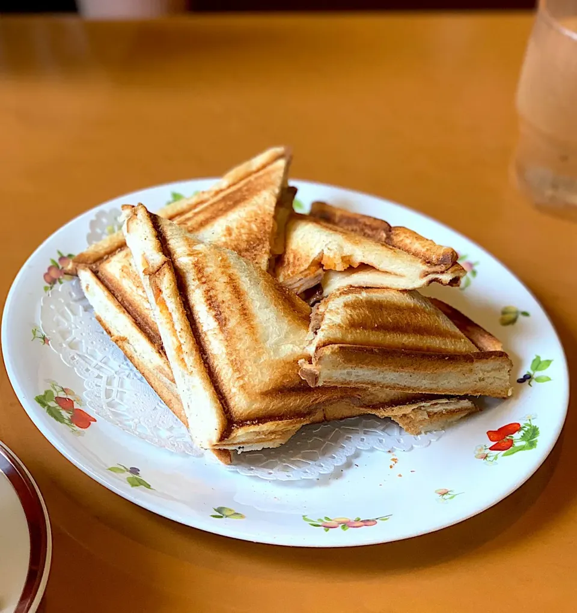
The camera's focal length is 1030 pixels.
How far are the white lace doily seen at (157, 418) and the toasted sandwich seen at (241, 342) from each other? 4.8 cm.
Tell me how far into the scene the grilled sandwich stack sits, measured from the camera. 41.1 cm.
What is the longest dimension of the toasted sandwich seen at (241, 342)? 14.4 cm.
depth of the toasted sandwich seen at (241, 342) 39.9 cm.
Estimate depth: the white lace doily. 41.3 cm.
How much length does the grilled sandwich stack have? 18.2 cm.
